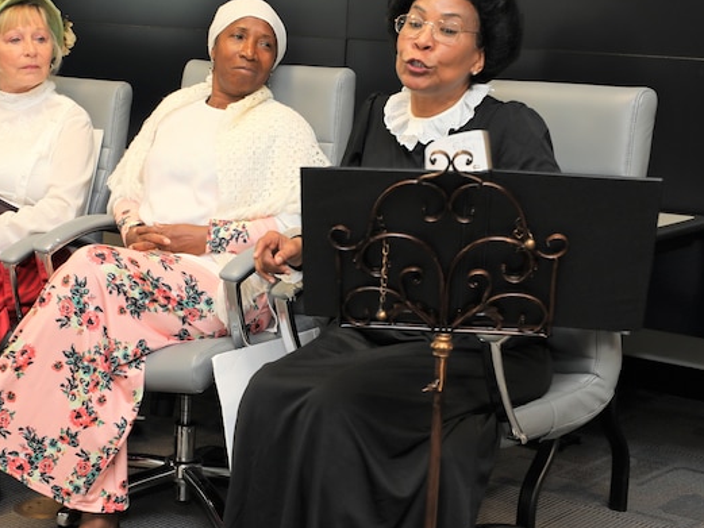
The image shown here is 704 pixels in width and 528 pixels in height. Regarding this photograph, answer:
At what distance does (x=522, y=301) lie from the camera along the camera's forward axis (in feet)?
7.82

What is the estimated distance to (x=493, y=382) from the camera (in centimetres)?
266

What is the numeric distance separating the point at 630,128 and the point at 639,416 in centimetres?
162

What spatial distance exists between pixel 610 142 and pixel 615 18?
840 mm

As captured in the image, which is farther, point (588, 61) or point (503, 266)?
point (588, 61)

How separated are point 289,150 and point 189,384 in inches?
26.9

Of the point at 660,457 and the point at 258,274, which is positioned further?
the point at 660,457

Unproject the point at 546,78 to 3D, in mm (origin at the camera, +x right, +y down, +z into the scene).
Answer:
(547, -524, 3968)

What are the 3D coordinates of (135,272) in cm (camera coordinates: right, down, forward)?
(-50, 2, 315)

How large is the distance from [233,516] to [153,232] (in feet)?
3.31

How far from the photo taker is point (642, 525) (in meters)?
3.54

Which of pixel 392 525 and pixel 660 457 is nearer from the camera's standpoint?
pixel 392 525

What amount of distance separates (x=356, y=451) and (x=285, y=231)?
92 centimetres

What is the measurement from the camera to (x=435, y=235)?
91.9 inches

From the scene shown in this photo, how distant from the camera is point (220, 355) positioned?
9.28ft

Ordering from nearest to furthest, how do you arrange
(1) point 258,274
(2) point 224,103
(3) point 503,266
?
(3) point 503,266, (1) point 258,274, (2) point 224,103

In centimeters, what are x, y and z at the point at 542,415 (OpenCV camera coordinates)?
(37, 30, 274)

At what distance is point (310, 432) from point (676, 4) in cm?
182

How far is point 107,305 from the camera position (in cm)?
307

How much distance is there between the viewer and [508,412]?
2648 mm

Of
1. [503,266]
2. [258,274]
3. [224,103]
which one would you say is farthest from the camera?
[224,103]

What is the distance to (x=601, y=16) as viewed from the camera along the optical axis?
3832mm

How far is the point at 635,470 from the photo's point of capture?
4.00 m
